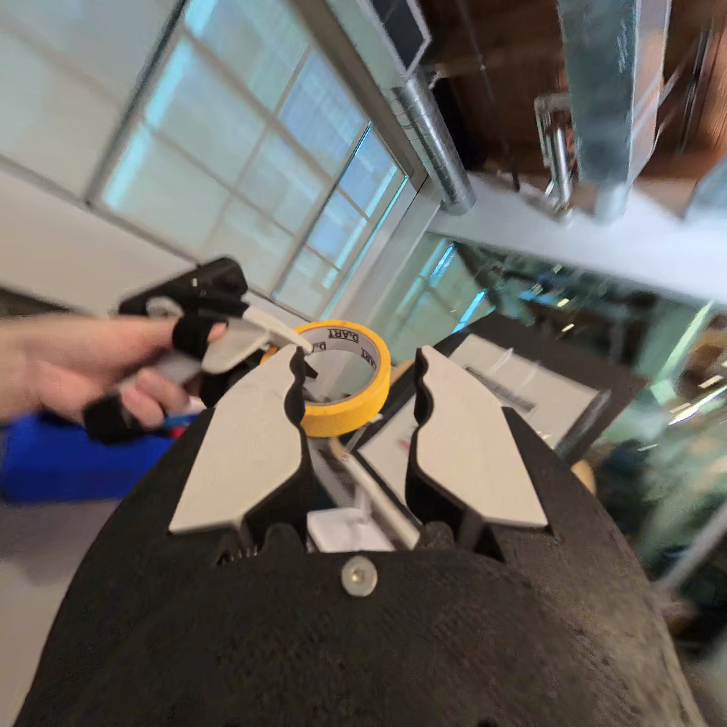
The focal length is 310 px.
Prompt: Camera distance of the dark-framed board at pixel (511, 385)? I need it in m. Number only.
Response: 0.46

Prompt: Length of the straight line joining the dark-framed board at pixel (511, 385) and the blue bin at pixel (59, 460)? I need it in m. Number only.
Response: 0.55

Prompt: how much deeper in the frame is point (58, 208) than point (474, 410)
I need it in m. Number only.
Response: 1.88

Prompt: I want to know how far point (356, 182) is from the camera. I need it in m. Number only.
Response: 3.24

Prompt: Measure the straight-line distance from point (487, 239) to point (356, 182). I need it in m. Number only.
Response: 1.49

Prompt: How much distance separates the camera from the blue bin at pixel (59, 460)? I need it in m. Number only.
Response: 0.30

